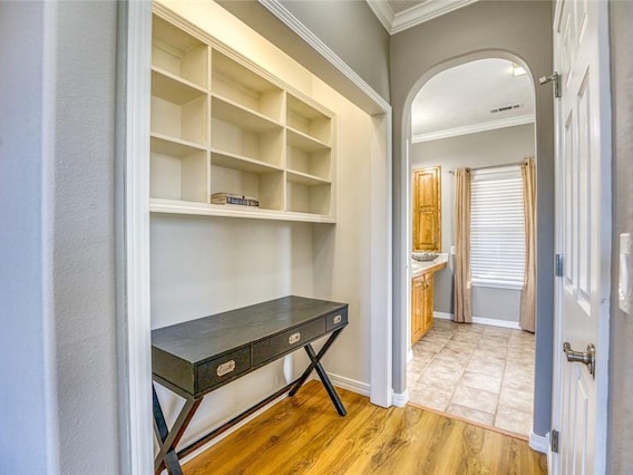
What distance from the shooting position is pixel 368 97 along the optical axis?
1961mm

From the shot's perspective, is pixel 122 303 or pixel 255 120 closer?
pixel 122 303

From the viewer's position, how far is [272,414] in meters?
2.14

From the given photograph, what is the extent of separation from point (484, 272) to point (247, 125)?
373cm

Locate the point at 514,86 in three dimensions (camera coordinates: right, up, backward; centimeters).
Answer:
(202, 154, -308)

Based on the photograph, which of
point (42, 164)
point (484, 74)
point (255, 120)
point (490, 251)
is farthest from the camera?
point (490, 251)

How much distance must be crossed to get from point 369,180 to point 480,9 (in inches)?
48.8

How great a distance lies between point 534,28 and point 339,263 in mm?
1907

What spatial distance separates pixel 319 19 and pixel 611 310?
164 cm

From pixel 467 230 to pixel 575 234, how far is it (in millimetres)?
3358

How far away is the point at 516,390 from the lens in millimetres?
2427

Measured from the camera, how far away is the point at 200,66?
1567mm

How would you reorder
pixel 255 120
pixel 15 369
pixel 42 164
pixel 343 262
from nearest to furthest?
pixel 42 164 < pixel 15 369 < pixel 255 120 < pixel 343 262

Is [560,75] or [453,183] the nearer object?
[560,75]

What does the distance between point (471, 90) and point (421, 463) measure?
11.0 ft

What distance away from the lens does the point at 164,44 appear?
1.56 metres

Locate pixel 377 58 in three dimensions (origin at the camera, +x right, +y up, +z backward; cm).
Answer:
(42, 122, -208)

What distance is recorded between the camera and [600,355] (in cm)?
60

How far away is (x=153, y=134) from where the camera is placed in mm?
1321

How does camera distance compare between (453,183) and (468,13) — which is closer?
(468,13)

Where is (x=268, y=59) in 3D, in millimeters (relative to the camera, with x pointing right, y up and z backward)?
(-337, 1249, -2170)

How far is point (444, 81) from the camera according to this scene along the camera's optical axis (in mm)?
3035

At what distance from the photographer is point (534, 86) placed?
1707 mm
